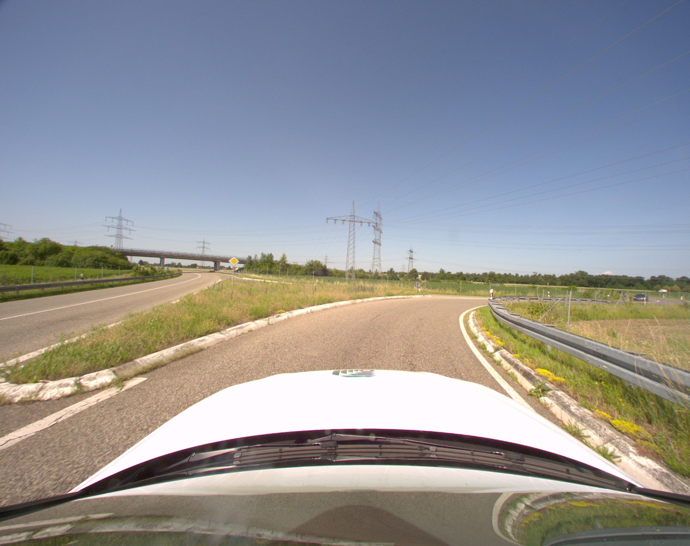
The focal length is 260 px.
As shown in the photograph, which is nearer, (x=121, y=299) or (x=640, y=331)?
(x=121, y=299)

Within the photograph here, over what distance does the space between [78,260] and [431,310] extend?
361ft

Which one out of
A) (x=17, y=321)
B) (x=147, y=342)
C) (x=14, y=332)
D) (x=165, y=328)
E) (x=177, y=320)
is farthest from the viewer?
(x=17, y=321)

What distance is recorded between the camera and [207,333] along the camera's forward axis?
5.61 m

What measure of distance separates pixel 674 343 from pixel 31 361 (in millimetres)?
22254

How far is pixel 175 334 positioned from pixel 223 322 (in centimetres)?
119

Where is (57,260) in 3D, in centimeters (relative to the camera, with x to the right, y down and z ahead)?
(-8799, -334, 7782)

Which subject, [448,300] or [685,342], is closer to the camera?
[685,342]

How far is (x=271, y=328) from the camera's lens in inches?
265

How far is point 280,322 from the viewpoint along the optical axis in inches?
301

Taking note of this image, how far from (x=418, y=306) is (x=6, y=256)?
117707 millimetres

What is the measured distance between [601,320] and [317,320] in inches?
966

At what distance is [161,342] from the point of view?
4.74 meters

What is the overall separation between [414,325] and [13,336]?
1040 cm

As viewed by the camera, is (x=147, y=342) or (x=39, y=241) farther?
(x=39, y=241)

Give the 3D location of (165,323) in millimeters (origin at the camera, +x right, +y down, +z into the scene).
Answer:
(-4160, 1148, 5818)

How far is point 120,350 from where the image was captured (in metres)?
4.04

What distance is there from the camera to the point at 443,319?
9.84 meters

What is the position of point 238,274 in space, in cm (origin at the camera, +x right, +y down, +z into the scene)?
(-2515, 76, 5830)

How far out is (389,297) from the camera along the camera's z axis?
1825 centimetres

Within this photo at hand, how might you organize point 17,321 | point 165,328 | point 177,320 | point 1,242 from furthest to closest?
point 1,242
point 17,321
point 177,320
point 165,328

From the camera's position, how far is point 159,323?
5.78m

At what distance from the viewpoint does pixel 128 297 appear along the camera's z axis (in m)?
16.1
